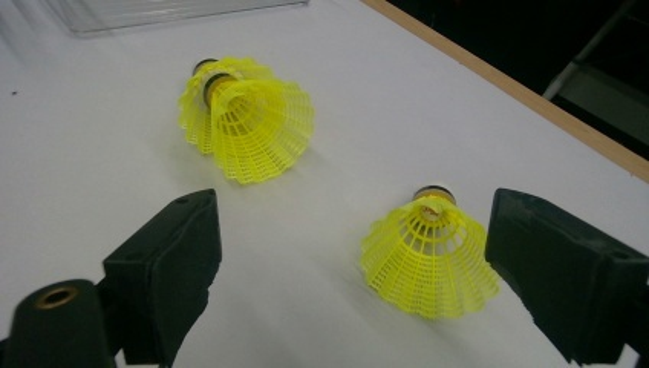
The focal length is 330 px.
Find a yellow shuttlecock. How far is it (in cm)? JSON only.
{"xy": [247, 111], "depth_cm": 22.2}
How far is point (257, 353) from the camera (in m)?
0.144
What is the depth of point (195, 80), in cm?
19.3
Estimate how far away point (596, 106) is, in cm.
136.6
